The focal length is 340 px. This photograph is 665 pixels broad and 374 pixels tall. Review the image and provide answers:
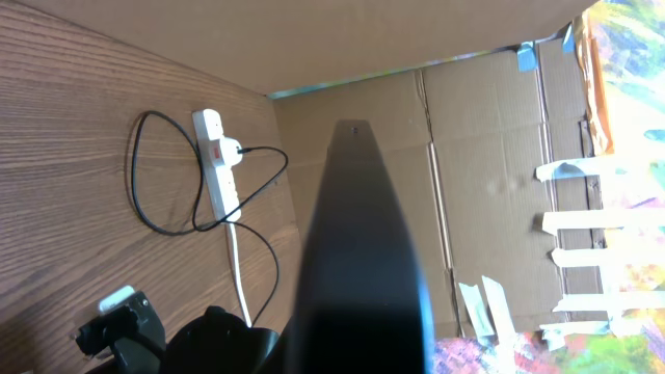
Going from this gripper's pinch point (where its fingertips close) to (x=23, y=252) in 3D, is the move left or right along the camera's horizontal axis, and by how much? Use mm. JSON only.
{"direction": "left", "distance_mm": 272}

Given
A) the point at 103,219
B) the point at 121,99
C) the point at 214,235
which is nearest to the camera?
the point at 103,219

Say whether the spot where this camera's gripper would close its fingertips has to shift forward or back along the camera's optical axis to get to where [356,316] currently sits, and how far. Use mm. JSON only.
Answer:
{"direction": "back", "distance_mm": 49}

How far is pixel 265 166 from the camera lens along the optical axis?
0.883 m

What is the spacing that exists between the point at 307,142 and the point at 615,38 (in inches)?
34.63

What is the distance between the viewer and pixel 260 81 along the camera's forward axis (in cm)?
80.5

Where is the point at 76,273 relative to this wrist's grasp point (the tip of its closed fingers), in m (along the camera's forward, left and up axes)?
(0.242, 0.258, -0.053)

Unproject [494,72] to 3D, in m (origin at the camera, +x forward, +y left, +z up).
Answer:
(0.937, -0.449, 0.322)

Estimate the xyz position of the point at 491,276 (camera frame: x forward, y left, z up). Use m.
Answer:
(1.014, -0.479, -0.269)

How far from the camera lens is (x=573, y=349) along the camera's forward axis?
100.7 centimetres

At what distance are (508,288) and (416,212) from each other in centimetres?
36.2

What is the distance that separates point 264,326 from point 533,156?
0.843 metres

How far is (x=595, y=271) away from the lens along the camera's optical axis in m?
0.968

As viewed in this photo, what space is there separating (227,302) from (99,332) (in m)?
0.370

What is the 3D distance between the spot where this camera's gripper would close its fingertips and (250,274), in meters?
0.642

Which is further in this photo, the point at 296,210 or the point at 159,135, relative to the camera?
the point at 296,210

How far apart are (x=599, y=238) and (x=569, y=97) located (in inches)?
16.15

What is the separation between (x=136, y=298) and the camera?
27.1 cm

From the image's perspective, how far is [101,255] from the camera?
0.370 metres

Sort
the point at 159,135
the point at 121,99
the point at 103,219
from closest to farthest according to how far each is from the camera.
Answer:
the point at 103,219
the point at 121,99
the point at 159,135

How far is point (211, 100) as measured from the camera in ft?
2.174

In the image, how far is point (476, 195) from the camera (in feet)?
3.239

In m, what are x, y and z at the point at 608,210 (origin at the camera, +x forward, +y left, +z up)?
(0.940, -0.774, -0.064)

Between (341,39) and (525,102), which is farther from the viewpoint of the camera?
(525,102)

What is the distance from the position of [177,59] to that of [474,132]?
78.0cm

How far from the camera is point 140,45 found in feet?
1.560
